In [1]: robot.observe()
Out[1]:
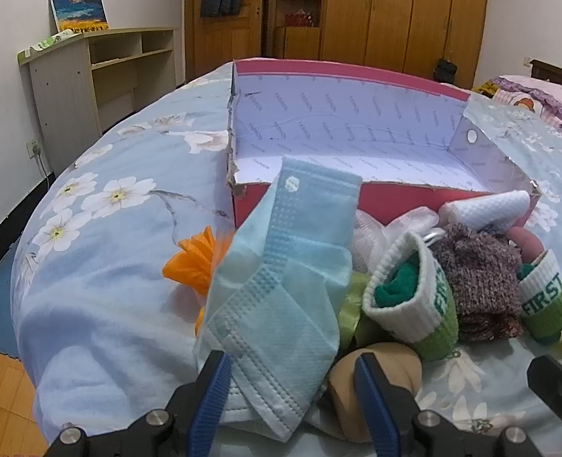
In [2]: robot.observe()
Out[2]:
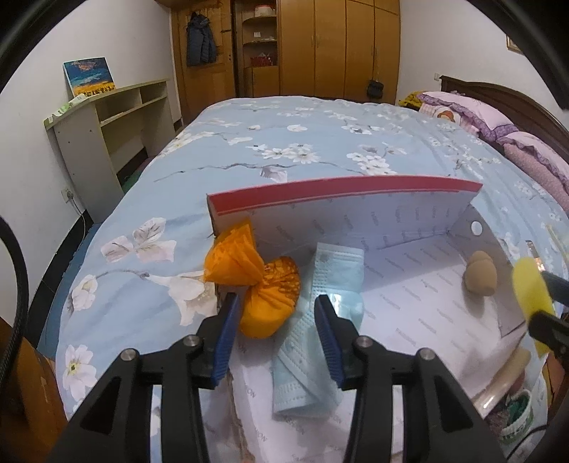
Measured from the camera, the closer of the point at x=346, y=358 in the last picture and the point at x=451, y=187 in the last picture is the point at x=346, y=358 in the last picture.
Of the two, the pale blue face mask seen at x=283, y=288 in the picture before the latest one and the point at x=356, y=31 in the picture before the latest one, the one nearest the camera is the pale blue face mask seen at x=283, y=288 in the picture before the latest one.
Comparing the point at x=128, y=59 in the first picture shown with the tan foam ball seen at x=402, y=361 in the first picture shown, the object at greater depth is the point at x=128, y=59 in the first picture shown.
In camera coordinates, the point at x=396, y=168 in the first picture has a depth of 296 mm.
